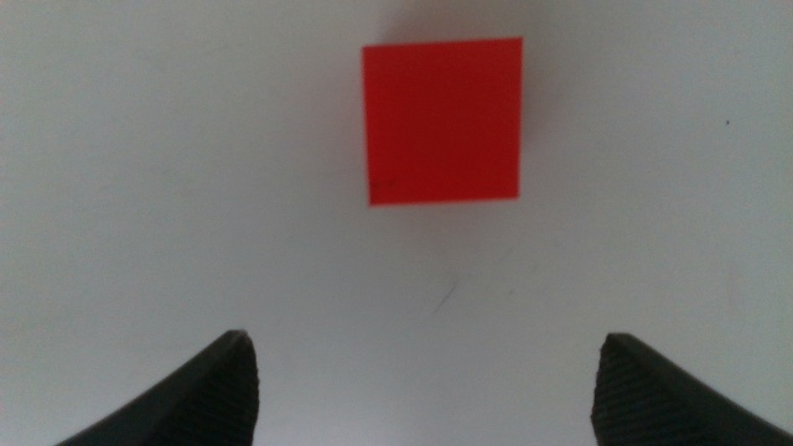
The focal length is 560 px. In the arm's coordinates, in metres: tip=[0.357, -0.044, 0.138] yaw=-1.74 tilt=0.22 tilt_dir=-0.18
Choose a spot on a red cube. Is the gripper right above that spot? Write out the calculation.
Red cube: pixel (442, 119)
Where the gripper would land: (410, 266)
Error right in the image ≈ 0.008 m
Error up in the image ≈ 0.057 m
Image right, in the arm's axes = (cos(yaw), sin(yaw)) = (cos(-1.74), sin(-1.74)) = (-0.168, -0.986)
Image up, in the arm's axes = (-sin(yaw), cos(yaw)) = (0.986, -0.168)
Move = error right * image right + error up * image up = 0.008 * (-0.168, -0.986) + 0.057 * (0.986, -0.168) = (0.055, -0.017) m
Target = tip + move = (0.357, -0.044) + (0.055, -0.017) = (0.412, -0.061) m
Distance to move = sqrt(0.055^2 + (-0.017)^2) = 0.058 m
Lined up (within 0.02 m)? 0.058 >= 0.02, so no
